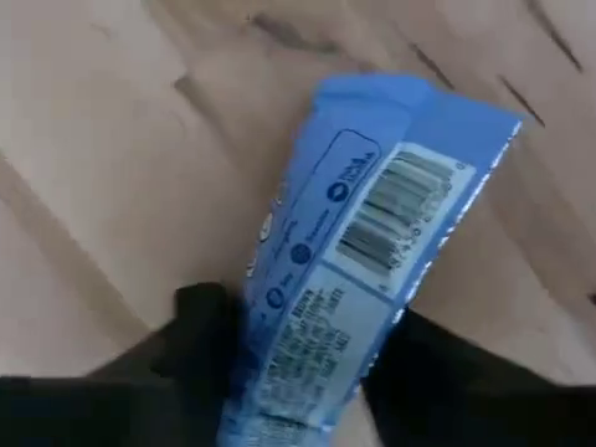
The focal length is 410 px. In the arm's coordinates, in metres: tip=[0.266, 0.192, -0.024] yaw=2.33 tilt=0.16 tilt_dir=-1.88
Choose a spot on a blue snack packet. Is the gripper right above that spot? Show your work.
Blue snack packet: at (349, 262)
Going straight down, the gripper lands at: (290, 293)
Error right in the image ≈ 0.009 m
Error up in the image ≈ 0.020 m
Image right, in the arm's axes = (cos(yaw), sin(yaw)) = (cos(2.33), sin(2.33)) = (-0.688, 0.725)
Image up, in the arm's axes = (-sin(yaw), cos(yaw)) = (-0.725, -0.688)
Move = error right × image right + error up × image up = 0.009 × (-0.688, 0.725) + 0.020 × (-0.725, -0.688) = (-0.021, -0.007) m
Goal = tip + move = (0.266, 0.192) + (-0.021, -0.007) = (0.245, 0.185) m
Length of the move = √((-0.021)² + (-0.007)²) = 0.022 m
Lined up (within 0.02 m)? 0.022 ≥ 0.02, so no
